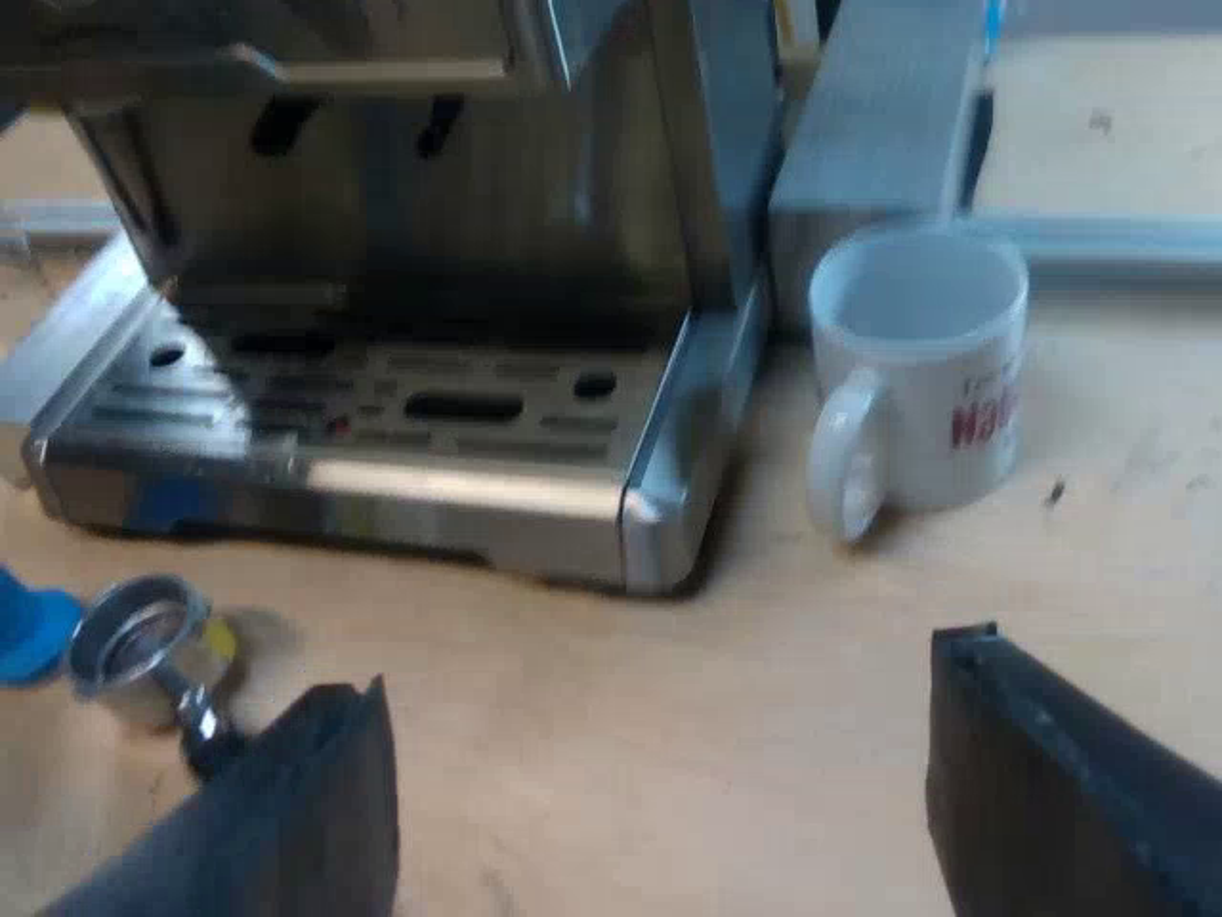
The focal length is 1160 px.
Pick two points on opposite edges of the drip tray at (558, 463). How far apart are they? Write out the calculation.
Actual size: about 32.4 cm
Edge pixels: (35, 430), (724, 445)
Apparent size = sqrt((724 - 35)^2 + (445 - 430)^2) = 689 px
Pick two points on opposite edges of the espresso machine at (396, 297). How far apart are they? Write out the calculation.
Actual size: about 38.1 cm
Edge pixels: (63, 297), (768, 297)
Apparent size = 768 - 63 = 705 px
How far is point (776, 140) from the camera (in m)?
0.569
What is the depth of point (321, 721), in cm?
10.2
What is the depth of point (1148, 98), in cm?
67.5
